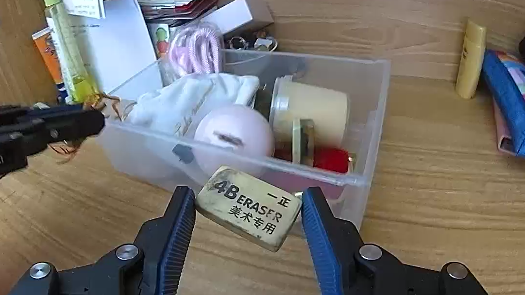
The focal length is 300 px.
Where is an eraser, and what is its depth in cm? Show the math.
Position in the image: (249, 205)
Endpoints: (206, 182), (292, 227)
Size in the image = √((292 − 206)² + (227 − 182)²) = 97 px
Real size ≈ 4.0 cm
Distance from the camera = focal length × real size ÷ size in the image = 300 × 4.0 ÷ 97 = 12.4 cm
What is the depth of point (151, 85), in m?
0.34
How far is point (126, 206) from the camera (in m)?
0.26
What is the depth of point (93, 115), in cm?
18.1
